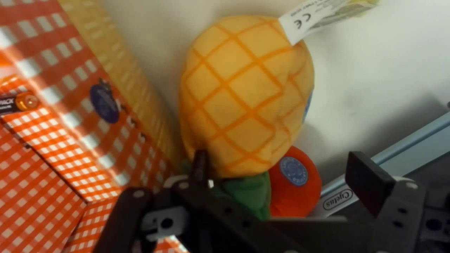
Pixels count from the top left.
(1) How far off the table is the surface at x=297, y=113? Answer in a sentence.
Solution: Its height is 6.1 cm.
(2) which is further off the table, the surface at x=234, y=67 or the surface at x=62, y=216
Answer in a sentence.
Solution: The surface at x=234, y=67 is higher.
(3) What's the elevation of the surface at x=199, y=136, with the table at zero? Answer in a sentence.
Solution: Its height is 6.3 cm.
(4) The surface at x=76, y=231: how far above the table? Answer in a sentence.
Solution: It's 3.5 cm up.
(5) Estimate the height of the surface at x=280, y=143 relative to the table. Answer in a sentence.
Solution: Its height is 7.2 cm.
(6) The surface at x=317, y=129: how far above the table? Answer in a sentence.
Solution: Its height is 0.0 cm.
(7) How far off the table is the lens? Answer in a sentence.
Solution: It's 19.2 cm up.
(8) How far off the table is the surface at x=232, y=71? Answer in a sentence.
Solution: It's 5.8 cm up.
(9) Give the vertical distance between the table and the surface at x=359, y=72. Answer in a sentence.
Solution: Its height is 0.0 cm.
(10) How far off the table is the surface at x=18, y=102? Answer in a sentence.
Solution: It's 1.9 cm up.
